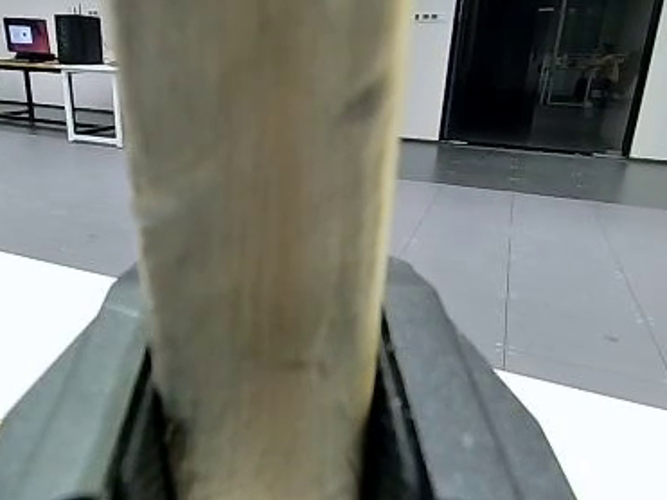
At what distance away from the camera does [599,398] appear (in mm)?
426

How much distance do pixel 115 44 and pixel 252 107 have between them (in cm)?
1.3

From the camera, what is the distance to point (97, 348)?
0.061 m

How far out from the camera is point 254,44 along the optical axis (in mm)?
45

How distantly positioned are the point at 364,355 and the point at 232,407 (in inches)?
0.61

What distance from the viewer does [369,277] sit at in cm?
5.7

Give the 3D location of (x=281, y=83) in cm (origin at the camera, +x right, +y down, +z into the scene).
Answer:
(-0.5, -1.5, 4.7)

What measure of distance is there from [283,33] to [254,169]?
1.3 cm

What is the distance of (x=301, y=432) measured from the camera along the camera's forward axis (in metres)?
0.062

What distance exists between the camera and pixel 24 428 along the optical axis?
5.4cm

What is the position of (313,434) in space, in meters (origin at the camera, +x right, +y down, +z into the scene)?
(-0.002, 0.021, 0.063)

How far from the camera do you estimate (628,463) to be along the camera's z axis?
364mm

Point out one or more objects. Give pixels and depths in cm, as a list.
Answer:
- leg [261, 116]: 4.8 cm

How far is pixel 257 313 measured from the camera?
0.056 m
